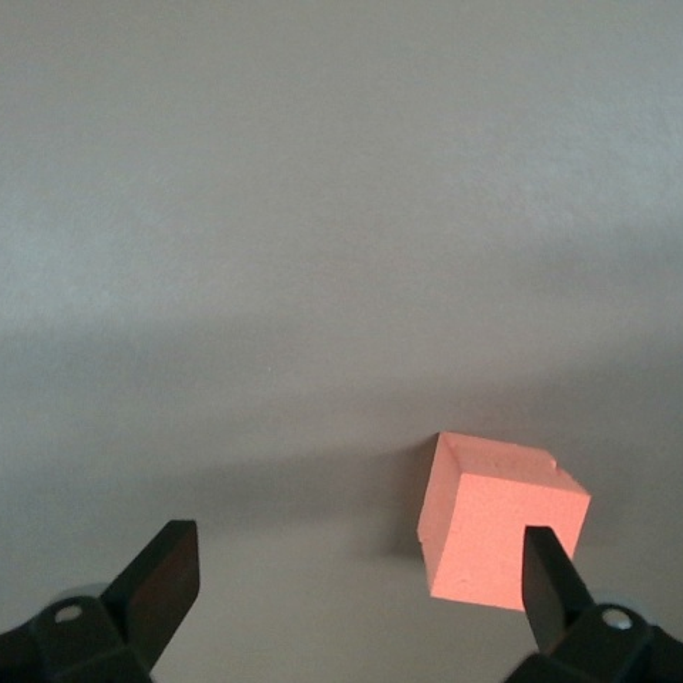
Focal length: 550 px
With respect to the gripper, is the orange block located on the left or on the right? right
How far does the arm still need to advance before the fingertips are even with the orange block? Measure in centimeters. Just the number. 7.2
